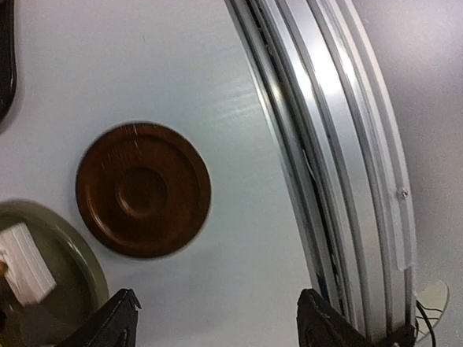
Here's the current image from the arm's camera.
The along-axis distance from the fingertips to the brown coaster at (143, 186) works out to 114 mm.
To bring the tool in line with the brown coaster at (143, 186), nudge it left.
